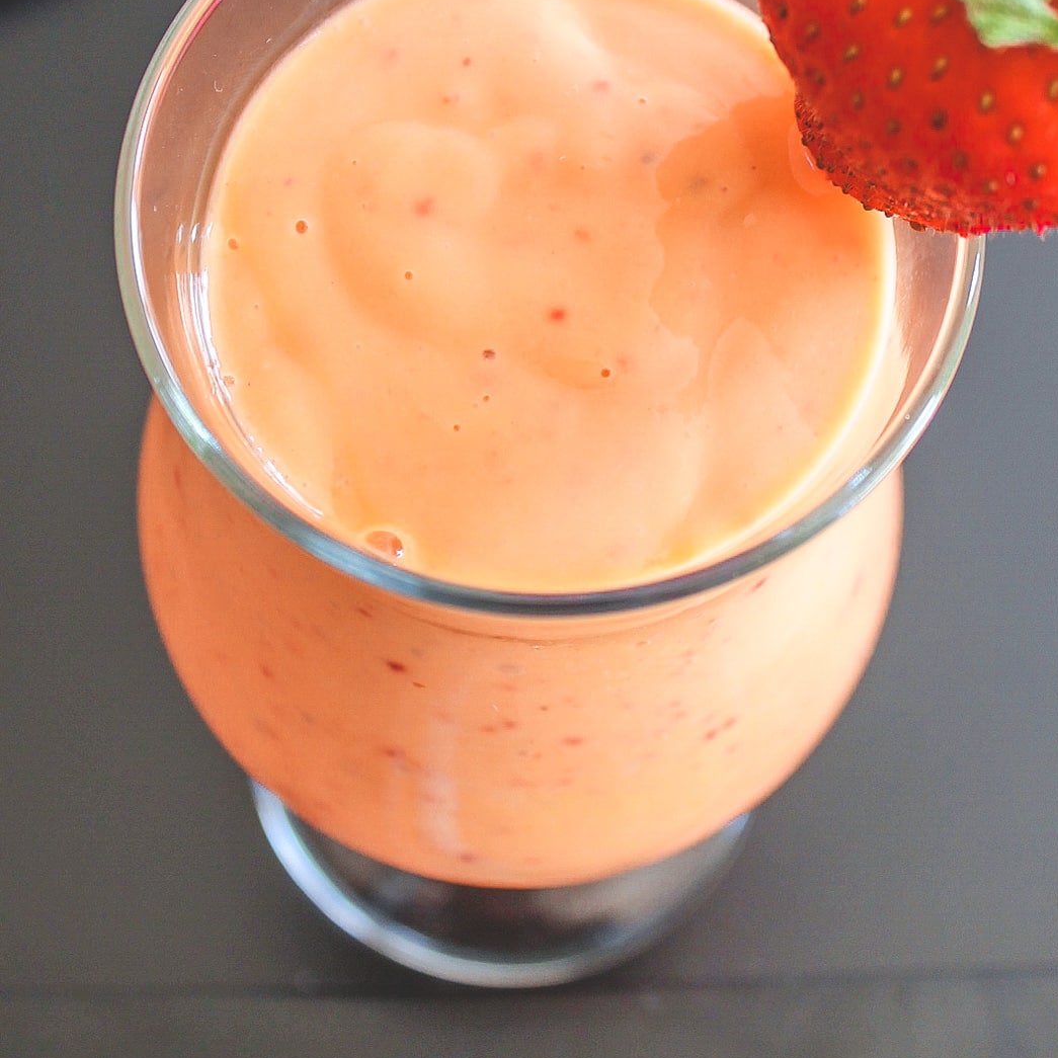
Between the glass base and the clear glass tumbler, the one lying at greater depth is the glass base.
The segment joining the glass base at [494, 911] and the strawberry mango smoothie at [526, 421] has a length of 98 millimeters.
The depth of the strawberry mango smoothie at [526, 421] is 268 millimeters.
